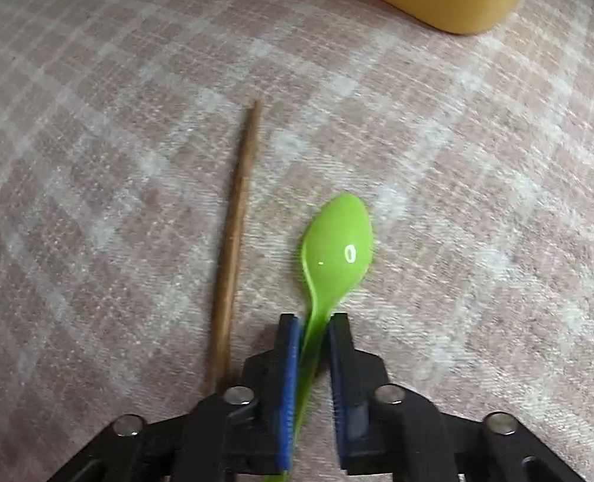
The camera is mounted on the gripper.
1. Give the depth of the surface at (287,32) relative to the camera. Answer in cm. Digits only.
17.0
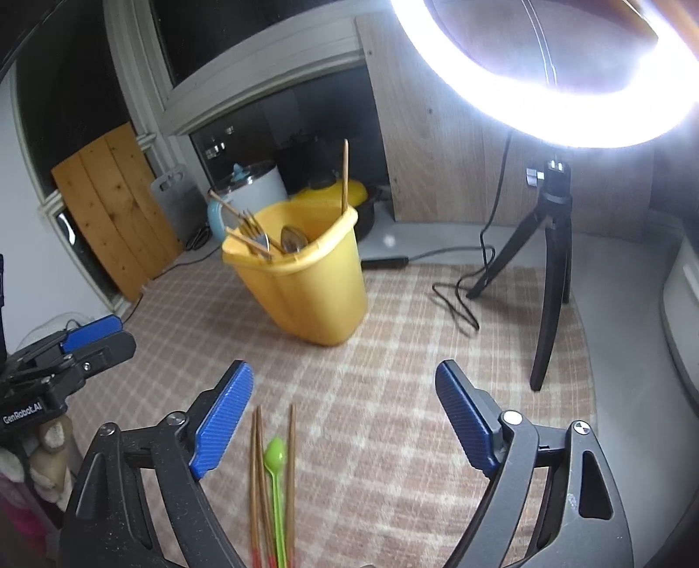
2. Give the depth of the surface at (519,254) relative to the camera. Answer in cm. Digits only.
35.6
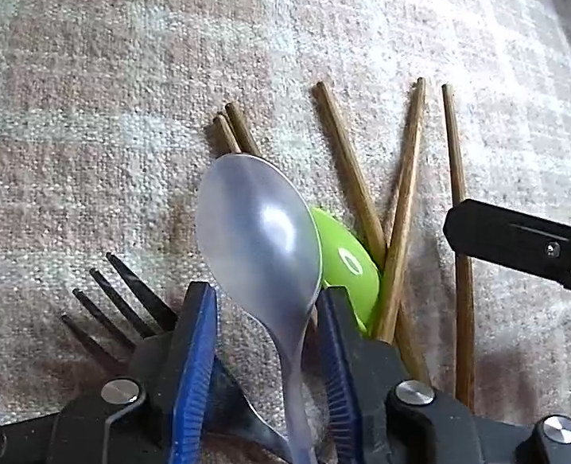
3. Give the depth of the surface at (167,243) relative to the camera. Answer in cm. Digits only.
13.0
